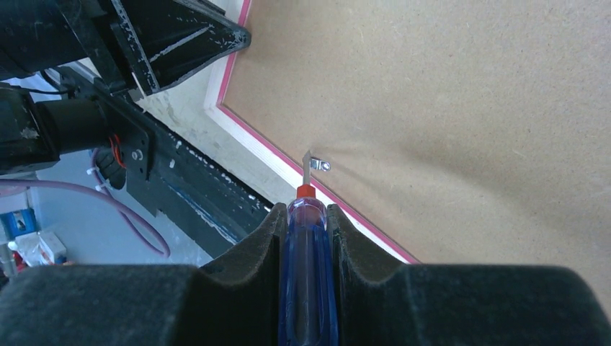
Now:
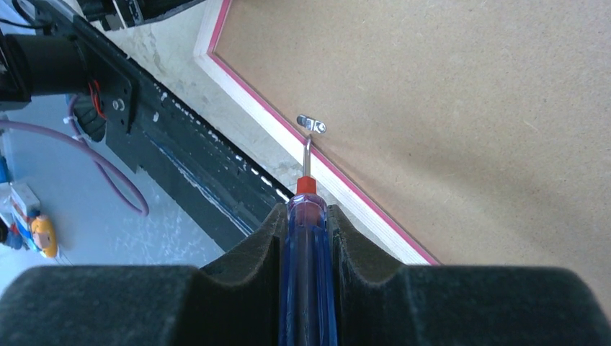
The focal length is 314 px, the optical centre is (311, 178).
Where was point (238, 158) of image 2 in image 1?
[251, 197]
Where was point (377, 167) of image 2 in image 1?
[382, 199]
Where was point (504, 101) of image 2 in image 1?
[492, 133]
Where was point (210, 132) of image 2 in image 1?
[223, 174]
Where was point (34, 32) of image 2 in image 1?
[60, 97]
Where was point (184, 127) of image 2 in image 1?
[198, 171]
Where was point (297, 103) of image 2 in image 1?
[301, 145]
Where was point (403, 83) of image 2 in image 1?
[397, 122]
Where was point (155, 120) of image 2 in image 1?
[171, 166]
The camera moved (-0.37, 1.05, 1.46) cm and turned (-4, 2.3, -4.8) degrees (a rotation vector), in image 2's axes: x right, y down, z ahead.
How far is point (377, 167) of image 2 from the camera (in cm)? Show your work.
Match in image 1: (382, 199)
Lens distortion: small
With the camera's turn undone = (382, 199) rotated by (4, -2.3, 4.8) degrees = (368, 182)
Parallax in y = 182 - 167 = 15 px
Pixels from centre = 182 - 178 = 4 px
Depth = (focal length * move down - pixels from centre * move ahead) / parallax = (314 * 1.05 - 4 * 1.46) / 15 = (329.7 - 5.84) / 15 = 323.86 / 15 = 21.6 cm
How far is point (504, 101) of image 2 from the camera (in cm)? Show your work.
Match in image 1: (492, 133)
Lens distortion: small
With the camera's turn undone = (492, 133) rotated by (4, -2.3, 4.8) degrees = (481, 126)
Parallax in y = 126 - 101 = 25 px
Pixels from centre = 126 - 178 = -52 px
Depth = (focal length * move down - pixels from centre * move ahead) / parallax = (314 * 1.05 - (-52) * 1.46) / 25 = (329.7 - (-75.92)) / 25 = 405.62 / 25 = 16.2 cm
